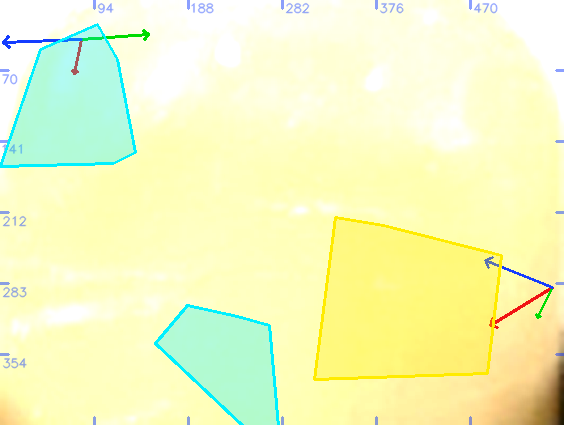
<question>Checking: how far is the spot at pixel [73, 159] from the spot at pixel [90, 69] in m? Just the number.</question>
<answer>0.008</answer>
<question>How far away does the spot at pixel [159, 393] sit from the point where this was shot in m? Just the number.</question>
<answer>0.077</answer>
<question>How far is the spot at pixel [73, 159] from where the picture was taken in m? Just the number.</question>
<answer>0.078</answer>
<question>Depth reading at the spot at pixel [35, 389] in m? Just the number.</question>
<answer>0.079</answer>
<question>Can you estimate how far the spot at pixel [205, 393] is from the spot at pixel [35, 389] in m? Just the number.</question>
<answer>0.015</answer>
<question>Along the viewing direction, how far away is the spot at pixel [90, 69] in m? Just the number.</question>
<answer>0.079</answer>
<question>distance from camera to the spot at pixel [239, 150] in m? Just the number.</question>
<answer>0.077</answer>
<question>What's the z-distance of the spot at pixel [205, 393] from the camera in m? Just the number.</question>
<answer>0.077</answer>
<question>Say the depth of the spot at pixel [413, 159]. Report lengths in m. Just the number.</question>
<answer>0.079</answer>
